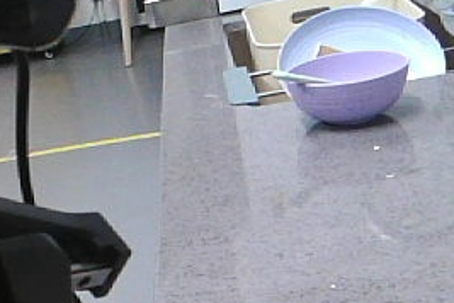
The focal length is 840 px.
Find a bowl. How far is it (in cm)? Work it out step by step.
Position in the image: (342, 96)
Opposite edges: (288, 93), (404, 84)
Apparent size = sqrt((404 - 288)^2 + (93 - 84)^2) = 116 px
Actual size: about 11.6 cm
Distance from the camera = focal length * actual size / apparent size = 840 * 11.6 / 116 = 84.0 cm
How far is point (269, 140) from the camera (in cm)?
86.8
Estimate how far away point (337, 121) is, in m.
0.866
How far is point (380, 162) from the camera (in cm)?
76.1
